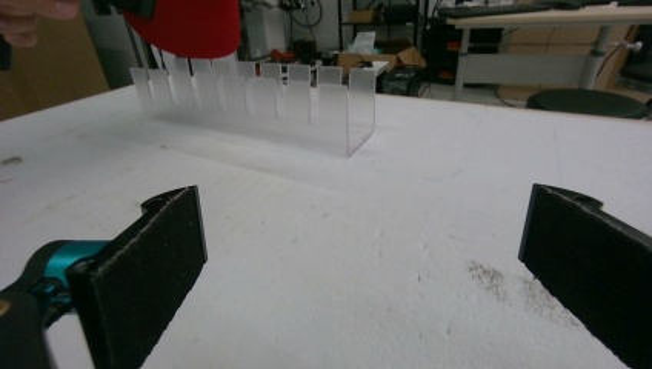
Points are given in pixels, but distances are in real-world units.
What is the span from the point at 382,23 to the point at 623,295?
322.4cm

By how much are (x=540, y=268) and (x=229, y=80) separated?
0.318 metres

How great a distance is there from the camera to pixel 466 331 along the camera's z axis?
0.155 metres

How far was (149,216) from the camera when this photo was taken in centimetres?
7.0

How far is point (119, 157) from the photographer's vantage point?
340mm

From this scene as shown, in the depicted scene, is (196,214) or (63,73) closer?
(196,214)

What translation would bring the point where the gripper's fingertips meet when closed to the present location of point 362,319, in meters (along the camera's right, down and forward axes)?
(0.009, 0.060, 0.052)

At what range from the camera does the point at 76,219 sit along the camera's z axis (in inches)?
9.88

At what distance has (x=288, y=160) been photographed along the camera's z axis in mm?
312

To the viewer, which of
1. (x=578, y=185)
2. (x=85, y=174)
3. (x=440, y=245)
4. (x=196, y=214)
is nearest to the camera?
(x=196, y=214)

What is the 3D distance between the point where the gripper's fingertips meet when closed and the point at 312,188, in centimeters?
15.9

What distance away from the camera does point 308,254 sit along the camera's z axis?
205 millimetres

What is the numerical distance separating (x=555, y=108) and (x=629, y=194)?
0.956m

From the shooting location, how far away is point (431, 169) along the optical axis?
11.21 inches

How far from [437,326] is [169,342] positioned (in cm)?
12.8

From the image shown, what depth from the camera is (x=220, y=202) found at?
26.0cm

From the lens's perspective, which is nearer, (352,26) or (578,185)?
(578,185)

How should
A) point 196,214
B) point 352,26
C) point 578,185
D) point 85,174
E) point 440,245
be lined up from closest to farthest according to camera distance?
point 196,214
point 440,245
point 578,185
point 85,174
point 352,26

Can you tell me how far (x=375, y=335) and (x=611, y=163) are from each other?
26.1cm

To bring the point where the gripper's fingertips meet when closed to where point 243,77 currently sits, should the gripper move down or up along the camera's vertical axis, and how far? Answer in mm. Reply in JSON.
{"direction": "up", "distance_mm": 110}

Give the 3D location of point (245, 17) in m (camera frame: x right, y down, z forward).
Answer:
(-0.716, -1.476, 2.952)

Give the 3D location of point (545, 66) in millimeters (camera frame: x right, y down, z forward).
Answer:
(1013, -542, 1533)

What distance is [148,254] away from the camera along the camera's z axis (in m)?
0.066

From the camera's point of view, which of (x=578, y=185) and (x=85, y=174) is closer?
(x=578, y=185)

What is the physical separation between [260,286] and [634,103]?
4.331 ft

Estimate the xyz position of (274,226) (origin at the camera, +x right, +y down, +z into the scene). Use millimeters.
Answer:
(-35, 29, 230)

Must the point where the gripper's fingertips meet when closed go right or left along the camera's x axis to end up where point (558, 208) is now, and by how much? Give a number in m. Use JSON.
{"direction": "right", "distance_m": 0.047}
